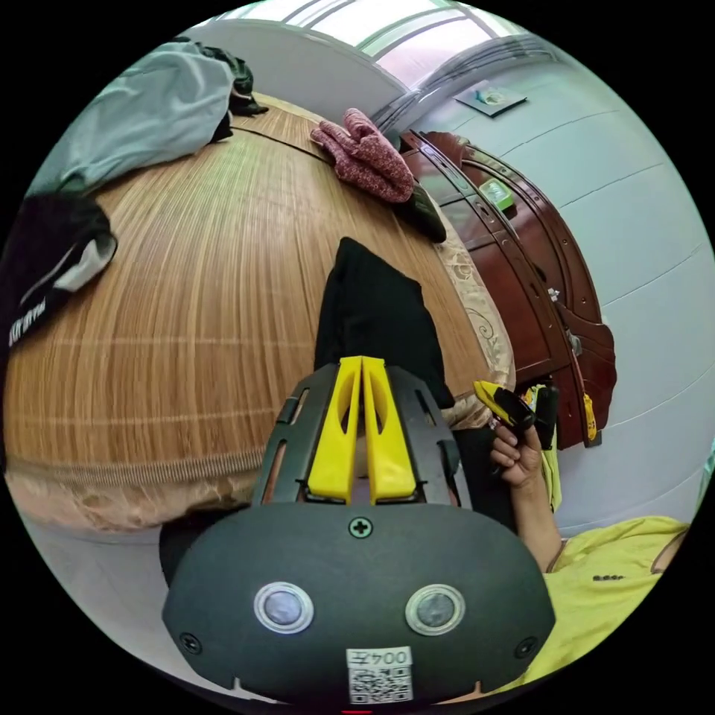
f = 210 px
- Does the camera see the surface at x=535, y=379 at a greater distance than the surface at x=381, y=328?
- yes
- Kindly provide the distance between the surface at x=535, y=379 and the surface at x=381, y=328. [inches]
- ~31.8 inches
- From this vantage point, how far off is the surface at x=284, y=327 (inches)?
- ~9.1 inches
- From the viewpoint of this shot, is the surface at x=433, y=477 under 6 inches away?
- yes
